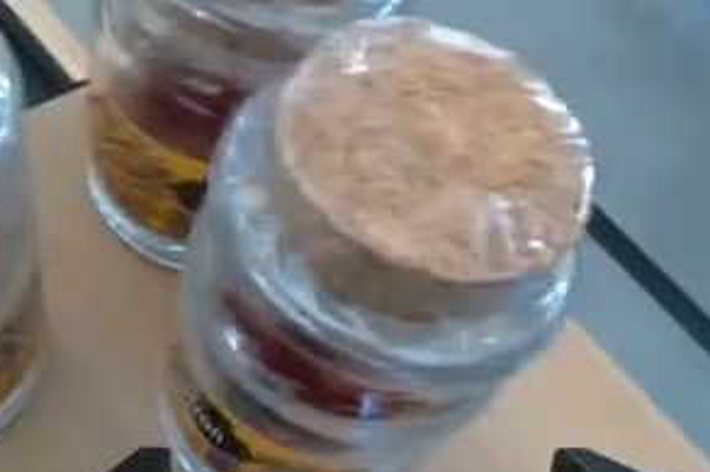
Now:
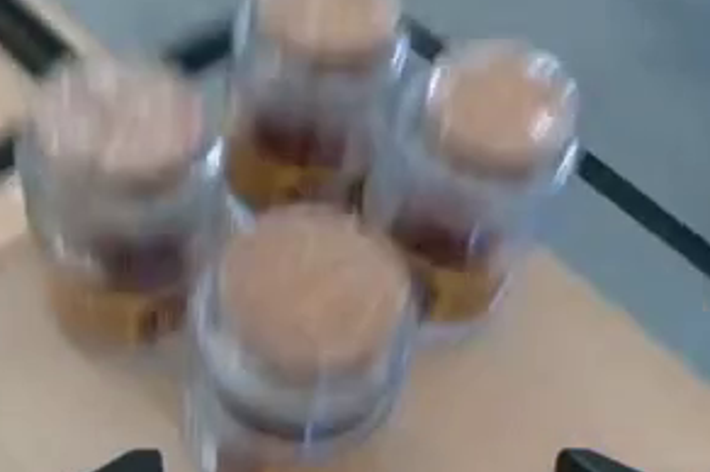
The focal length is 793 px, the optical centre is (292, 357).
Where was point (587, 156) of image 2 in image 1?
hidden
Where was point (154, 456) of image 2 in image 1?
on the gripper
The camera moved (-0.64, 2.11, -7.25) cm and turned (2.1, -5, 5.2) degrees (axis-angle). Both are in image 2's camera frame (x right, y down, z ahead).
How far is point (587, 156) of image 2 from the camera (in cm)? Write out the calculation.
Same point in image 1: hidden, so can't triangulate
Estimated depth ≈ 156.0 cm
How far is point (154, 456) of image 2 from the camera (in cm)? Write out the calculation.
Same point in image 1: it moves with the camera, so can't triangulate
Estimated depth ≈ 10.2 cm
